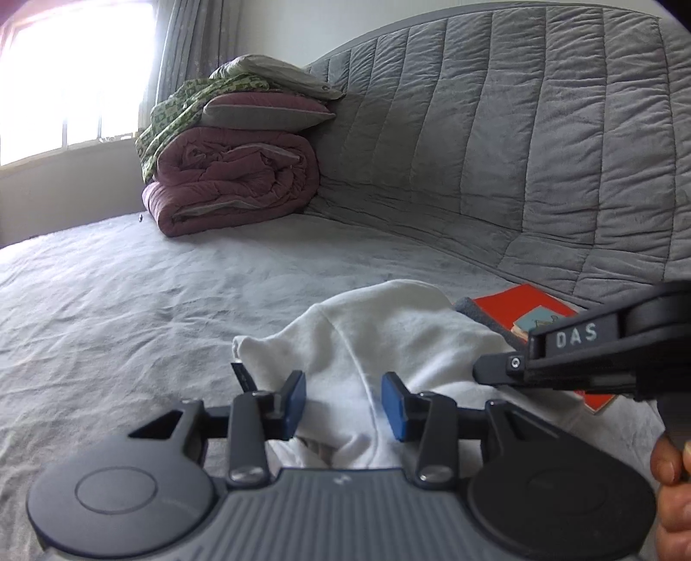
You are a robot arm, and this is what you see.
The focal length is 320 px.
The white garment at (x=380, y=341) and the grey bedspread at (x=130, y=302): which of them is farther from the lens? grey bedspread
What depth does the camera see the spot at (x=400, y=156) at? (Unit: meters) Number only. 0.713
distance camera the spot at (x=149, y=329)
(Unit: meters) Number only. 0.332
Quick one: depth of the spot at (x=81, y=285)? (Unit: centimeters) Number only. 45.0
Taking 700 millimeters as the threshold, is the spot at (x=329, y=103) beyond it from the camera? yes
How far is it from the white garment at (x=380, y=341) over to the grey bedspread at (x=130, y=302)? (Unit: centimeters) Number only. 38.6
